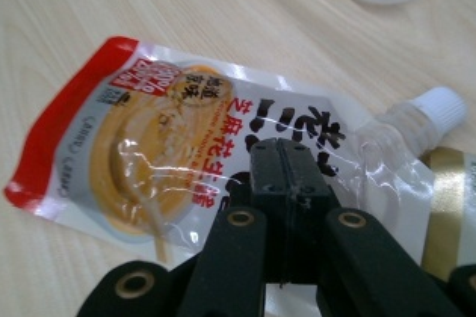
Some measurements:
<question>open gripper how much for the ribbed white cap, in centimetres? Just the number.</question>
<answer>1.6</answer>
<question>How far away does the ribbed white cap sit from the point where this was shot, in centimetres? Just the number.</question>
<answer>12.1</answer>
